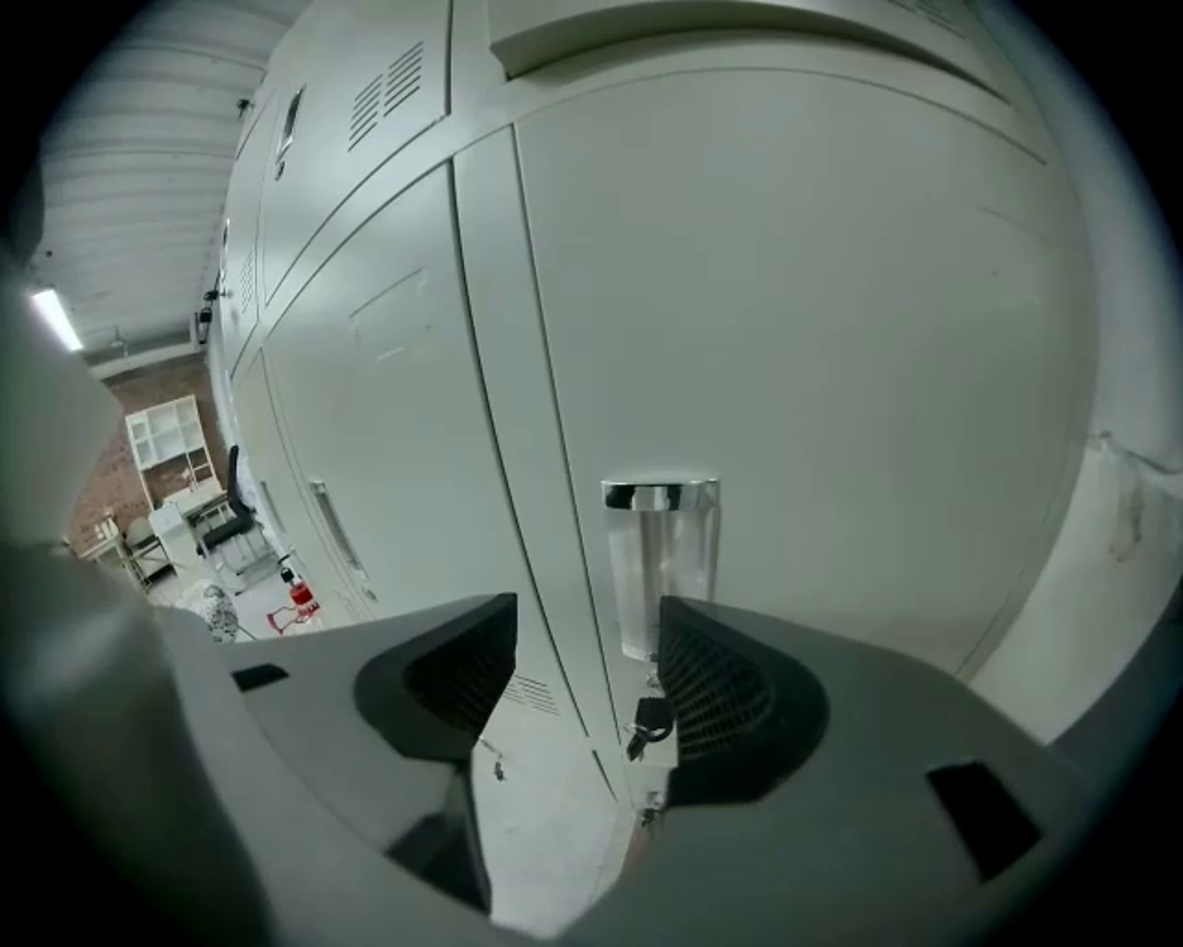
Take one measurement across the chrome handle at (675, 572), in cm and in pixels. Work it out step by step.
Physical size ≈ 4.3 cm
Edges: (612, 574), (714, 572)
Size in pixels = √((714 - 612)² + (574 - 572)²) = 102 px
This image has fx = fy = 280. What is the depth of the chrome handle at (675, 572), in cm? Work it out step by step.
Distance from the camera = focal length · physical size / size in pixels = 280 · 4.3 / 102 = 11.8 cm
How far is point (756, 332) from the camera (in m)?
0.073
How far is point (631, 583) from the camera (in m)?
0.119
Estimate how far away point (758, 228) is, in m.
0.061
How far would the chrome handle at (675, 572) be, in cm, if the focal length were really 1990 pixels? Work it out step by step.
Distance from the camera = focal length · physical size / size in pixels = 1990 · 4.3 / 102 = 83.9 cm
